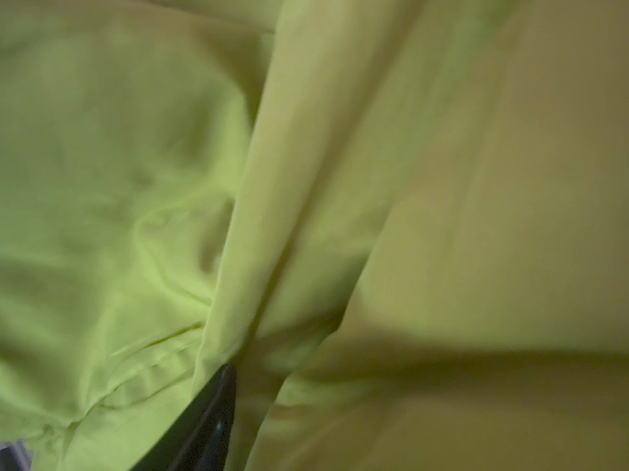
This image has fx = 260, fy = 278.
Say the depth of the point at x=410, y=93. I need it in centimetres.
8.3
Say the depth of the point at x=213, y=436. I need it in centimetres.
7.7
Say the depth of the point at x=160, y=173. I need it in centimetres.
9.1
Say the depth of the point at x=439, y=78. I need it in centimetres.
8.3
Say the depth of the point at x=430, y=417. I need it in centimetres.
6.9
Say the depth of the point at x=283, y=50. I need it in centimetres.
7.9
